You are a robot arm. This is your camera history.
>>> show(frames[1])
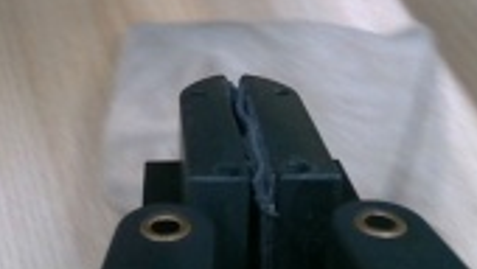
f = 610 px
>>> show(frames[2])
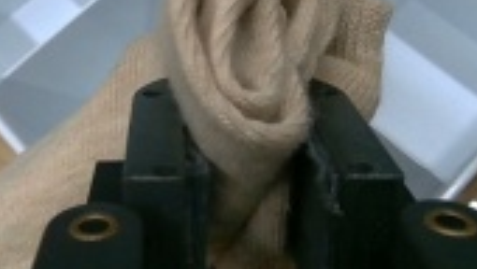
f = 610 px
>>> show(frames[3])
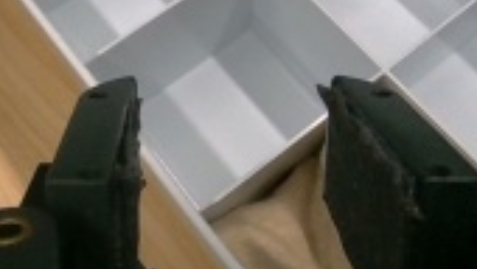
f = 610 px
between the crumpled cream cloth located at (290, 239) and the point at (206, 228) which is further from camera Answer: The crumpled cream cloth located at (290, 239)
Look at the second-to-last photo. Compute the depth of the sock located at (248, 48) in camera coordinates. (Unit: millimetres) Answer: 84mm
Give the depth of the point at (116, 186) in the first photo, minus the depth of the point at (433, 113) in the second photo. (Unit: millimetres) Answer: -74mm
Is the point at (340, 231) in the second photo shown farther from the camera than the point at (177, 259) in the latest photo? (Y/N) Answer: N
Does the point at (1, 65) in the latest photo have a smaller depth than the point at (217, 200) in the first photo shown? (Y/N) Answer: N
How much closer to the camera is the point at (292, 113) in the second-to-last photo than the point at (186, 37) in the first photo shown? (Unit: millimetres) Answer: 109mm
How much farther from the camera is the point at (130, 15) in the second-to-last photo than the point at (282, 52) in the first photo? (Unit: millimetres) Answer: 37mm
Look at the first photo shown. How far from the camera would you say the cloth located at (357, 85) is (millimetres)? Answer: 185mm
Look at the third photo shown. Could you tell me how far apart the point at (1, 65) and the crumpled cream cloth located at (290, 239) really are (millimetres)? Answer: 145mm
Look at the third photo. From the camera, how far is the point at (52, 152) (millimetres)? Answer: 244mm
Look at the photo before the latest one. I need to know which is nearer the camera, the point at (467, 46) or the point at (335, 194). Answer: The point at (335, 194)
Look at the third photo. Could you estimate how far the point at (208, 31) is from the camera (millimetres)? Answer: 237mm
